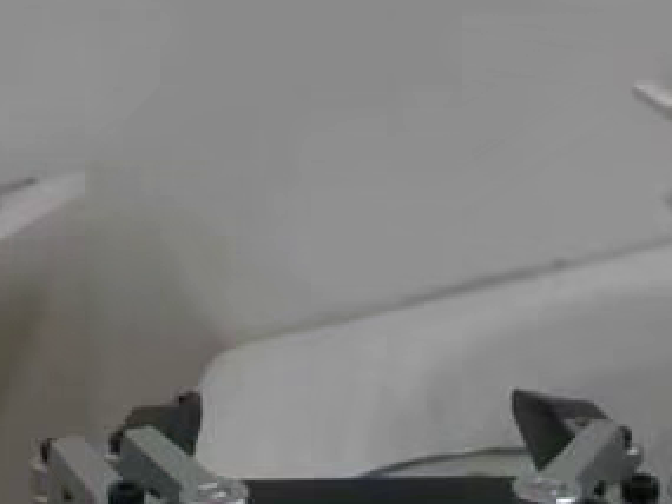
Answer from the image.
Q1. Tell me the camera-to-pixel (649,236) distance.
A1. 70.2 cm

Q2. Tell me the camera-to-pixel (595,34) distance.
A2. 65.7 cm

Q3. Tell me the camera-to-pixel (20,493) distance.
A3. 87.7 cm

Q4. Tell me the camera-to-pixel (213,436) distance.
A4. 57.9 cm

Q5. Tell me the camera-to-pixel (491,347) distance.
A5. 60.0 cm

